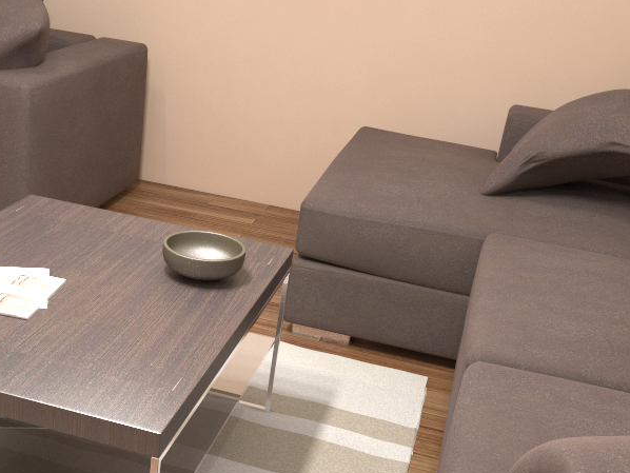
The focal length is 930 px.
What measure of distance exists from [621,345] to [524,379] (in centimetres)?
37

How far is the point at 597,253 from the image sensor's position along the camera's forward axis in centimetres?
317

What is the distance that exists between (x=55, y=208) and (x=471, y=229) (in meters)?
1.38

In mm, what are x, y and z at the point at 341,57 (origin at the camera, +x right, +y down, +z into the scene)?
(124, -861, 4614)

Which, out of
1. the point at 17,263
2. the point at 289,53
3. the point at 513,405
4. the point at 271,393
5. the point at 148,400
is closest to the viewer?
the point at 148,400

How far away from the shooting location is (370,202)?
3.33 m

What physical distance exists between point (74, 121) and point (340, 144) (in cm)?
143

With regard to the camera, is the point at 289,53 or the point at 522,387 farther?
the point at 289,53

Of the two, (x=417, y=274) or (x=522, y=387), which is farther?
(x=417, y=274)

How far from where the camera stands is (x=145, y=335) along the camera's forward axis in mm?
2090

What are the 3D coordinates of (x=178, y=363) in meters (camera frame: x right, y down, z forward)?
(-0.29, 0.27, 1.99)

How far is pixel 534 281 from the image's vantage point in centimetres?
274

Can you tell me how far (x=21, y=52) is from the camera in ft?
11.7

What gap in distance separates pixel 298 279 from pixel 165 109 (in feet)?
6.00

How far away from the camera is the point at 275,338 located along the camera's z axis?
2830 millimetres

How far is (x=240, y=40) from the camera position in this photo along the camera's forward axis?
4.69 meters

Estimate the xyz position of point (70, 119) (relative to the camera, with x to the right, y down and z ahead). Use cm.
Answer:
(-101, -48, 382)

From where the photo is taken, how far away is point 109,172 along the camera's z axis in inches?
172

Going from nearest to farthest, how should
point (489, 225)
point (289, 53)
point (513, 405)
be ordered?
point (513, 405) < point (489, 225) < point (289, 53)

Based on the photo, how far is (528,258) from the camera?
2951 mm

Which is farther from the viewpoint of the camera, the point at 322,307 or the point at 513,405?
the point at 322,307

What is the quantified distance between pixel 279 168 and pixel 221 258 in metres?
2.35

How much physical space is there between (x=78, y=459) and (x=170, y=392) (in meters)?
0.38
